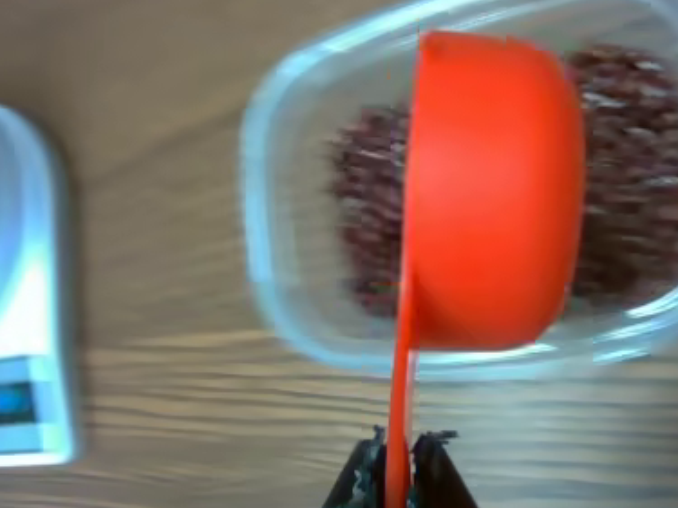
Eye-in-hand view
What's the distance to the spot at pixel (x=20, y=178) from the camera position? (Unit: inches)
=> I'd say 13.9 inches.
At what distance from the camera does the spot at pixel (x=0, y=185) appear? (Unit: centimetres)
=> Depth: 34.3 centimetres.
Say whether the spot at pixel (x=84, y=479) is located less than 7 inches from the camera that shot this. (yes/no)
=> no
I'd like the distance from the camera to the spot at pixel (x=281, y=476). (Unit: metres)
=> 0.283 metres.
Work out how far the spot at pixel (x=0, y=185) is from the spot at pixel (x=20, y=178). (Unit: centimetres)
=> I get 1.2 centimetres.
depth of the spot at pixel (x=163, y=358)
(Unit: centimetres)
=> I'd estimate 32.4 centimetres.
